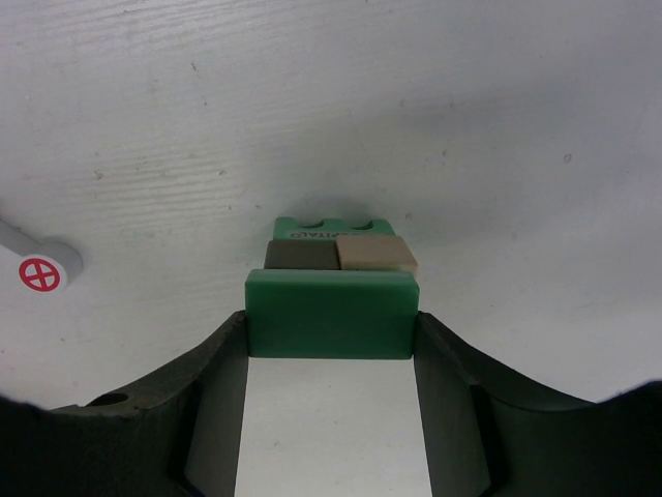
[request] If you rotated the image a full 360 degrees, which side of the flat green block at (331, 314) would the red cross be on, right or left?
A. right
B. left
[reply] B. left
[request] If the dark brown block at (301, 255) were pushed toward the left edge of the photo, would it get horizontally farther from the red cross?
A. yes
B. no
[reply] B. no
